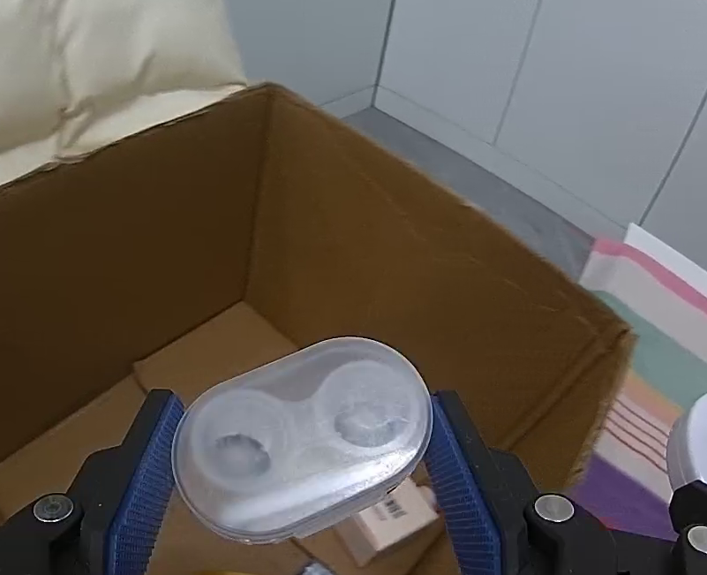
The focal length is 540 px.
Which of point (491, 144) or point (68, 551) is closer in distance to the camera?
point (68, 551)

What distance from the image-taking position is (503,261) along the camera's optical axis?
293 millimetres

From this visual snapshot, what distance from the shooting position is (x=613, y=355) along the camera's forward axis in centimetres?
25.5

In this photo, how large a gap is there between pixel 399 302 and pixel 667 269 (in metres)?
0.423

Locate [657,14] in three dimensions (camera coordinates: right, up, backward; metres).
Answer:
(0.707, 0.600, -0.974)

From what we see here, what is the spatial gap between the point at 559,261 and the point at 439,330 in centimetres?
106.2

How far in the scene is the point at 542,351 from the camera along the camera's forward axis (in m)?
0.303

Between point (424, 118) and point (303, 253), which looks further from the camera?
point (424, 118)

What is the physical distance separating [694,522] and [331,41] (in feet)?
4.601

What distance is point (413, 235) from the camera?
1.073ft

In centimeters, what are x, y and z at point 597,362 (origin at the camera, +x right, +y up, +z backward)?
(13.5, -4.2, -27.5)

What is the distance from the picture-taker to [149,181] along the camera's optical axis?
0.300m

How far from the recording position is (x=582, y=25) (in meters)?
1.110

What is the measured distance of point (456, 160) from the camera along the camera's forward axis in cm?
151.9

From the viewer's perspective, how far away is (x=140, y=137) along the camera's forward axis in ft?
0.894

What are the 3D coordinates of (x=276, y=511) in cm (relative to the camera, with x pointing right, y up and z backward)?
(-1.5, -4.5, -10.1)

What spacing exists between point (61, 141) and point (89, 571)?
45.8 cm

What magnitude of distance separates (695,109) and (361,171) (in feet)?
3.647

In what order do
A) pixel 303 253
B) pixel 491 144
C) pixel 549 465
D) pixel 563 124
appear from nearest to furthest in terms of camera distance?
pixel 549 465
pixel 303 253
pixel 563 124
pixel 491 144

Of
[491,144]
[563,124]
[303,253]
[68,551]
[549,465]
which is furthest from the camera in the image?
[491,144]

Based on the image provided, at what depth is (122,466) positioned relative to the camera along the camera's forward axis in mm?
84

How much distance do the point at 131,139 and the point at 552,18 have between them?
121.9cm
